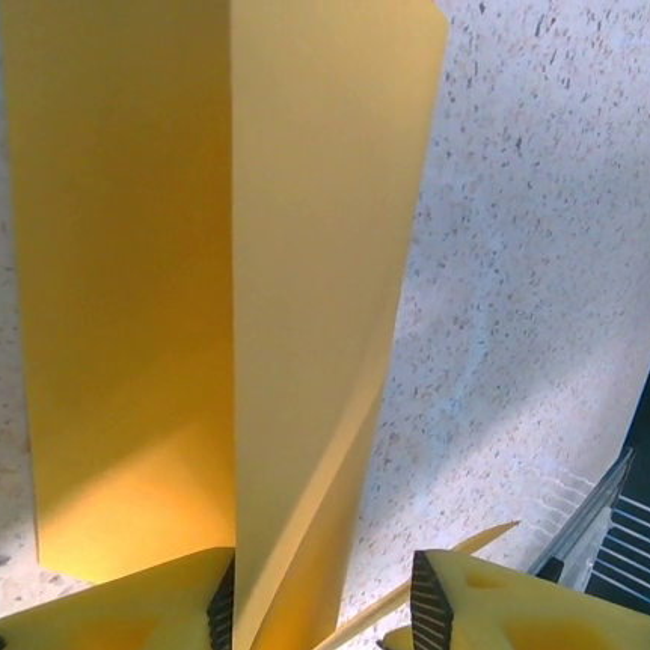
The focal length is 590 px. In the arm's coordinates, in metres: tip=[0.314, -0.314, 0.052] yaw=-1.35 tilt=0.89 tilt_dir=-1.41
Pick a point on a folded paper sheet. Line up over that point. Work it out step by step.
Folded paper sheet: at (144, 272)
Spot straight below the gripper: (217, 500)
Error right in the picture ≈ -0.003 m
Error up in the picture ≈ 0.045 m
Picture right, in the arm's axes = (cos(yaw), sin(yaw)) = (cos(-1.35), sin(-1.35)) = (0.219, -0.976)
Picture up, in the arm's axes = (-sin(yaw), cos(yaw)) = (0.976, 0.219)
Move = error right × picture right + error up × picture up = -0.003 × (0.219, -0.976) + 0.045 × (0.976, 0.219) = (0.043, 0.013) m
New position = tip + move = (0.314, -0.314) + (0.043, 0.013) = (0.357, -0.301) m
Length of the move = √(0.043² + 0.013²) = 0.045 m
Lined up before the move (within 0.02 m)? 0.045 ≥ 0.02, so no
